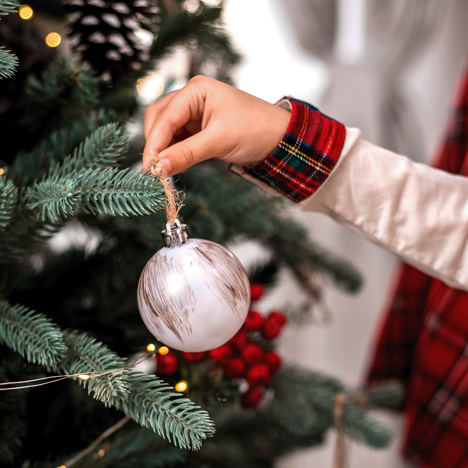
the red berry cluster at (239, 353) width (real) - 3.2 in
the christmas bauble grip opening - 2.2 in
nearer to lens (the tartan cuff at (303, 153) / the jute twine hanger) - the jute twine hanger
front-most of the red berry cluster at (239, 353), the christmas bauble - the christmas bauble
